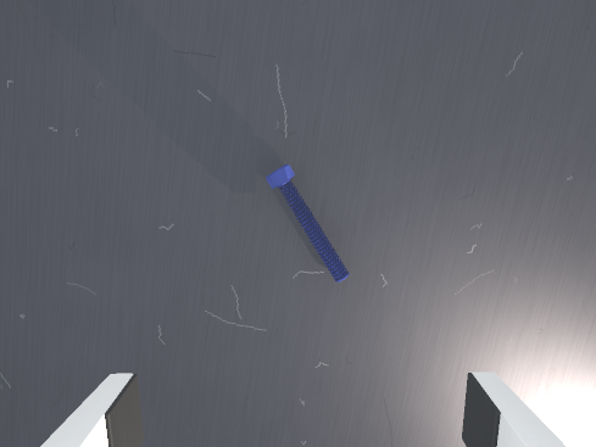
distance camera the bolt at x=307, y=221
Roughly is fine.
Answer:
14 cm
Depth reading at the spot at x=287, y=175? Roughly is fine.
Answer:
13 cm
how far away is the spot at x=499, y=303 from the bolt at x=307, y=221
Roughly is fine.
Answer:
8 cm
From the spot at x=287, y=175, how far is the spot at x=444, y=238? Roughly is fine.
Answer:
6 cm
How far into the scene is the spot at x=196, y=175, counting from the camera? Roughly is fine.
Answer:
14 cm
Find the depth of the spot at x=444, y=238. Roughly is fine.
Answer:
15 cm
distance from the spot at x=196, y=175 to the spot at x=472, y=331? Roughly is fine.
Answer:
12 cm
